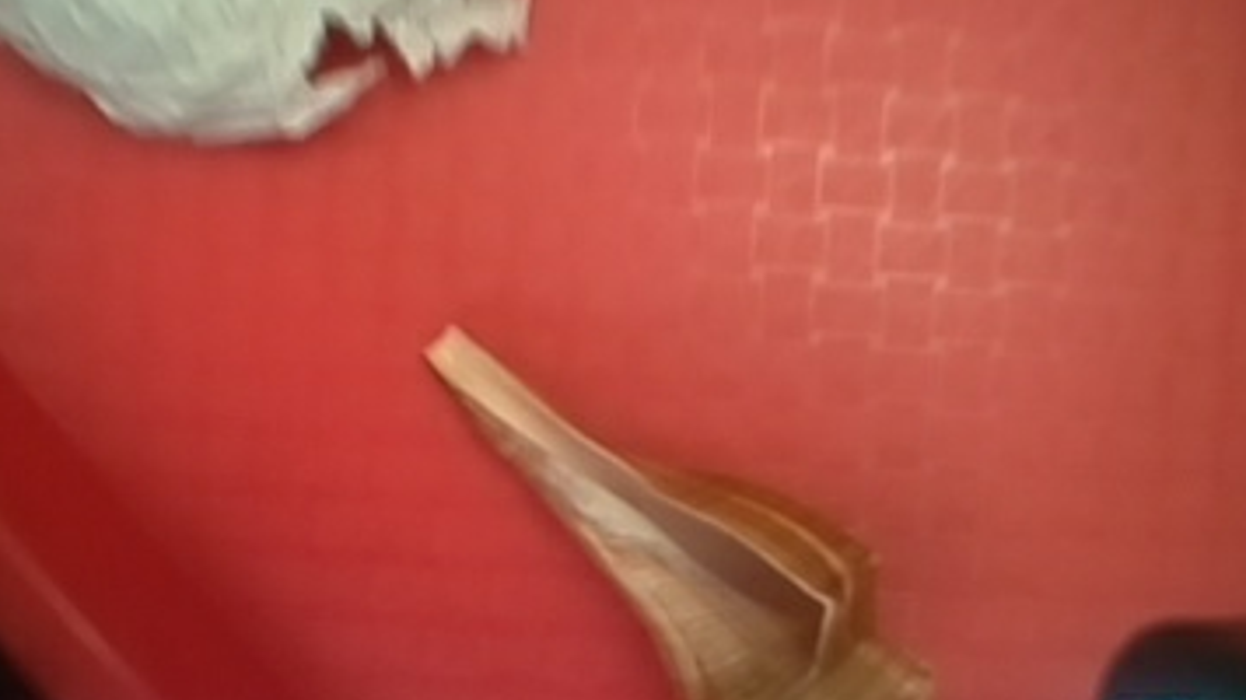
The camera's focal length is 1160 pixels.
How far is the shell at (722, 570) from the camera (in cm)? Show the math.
True size ≈ 2.4 cm
Endpoints: (644, 626), (801, 514)
Apparent size = √((801 − 644)² + (626 − 514)²) = 193 px
Distance from the camera = focal length × true size / apparent size = 1160 × 2.4 / 193 = 14.4 cm
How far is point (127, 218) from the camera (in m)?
0.156
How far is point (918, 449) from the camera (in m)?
0.161
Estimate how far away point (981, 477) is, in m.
0.162
